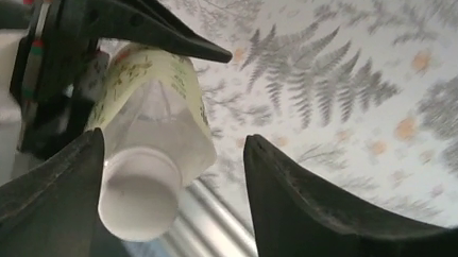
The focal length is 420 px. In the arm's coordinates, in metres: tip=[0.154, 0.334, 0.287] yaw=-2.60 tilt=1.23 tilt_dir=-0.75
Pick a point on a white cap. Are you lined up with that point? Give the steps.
White cap: at (139, 195)
Where the gripper would land if lowered vertically: (371, 175)
Offset right in the image: about -0.011 m
Offset up in the image: about -0.019 m
Image right, in the arm's axes = (cos(yaw), sin(yaw)) = (cos(-2.60), sin(-2.60)) = (-0.857, -0.516)
Image up, in the arm's axes = (-sin(yaw), cos(yaw)) = (0.516, -0.857)
Move = offset right * image right + offset up * image up = -0.011 * (-0.857, -0.516) + (-0.019) * (0.516, -0.857) = (0.000, 0.022) m
New position = tip + move = (0.154, 0.334) + (0.000, 0.022) = (0.154, 0.356) m
Distance to move = sqrt(0.000^2 + 0.022^2) = 0.022 m
Lined up (within 0.02 m)? 0.022 >= 0.02, so no
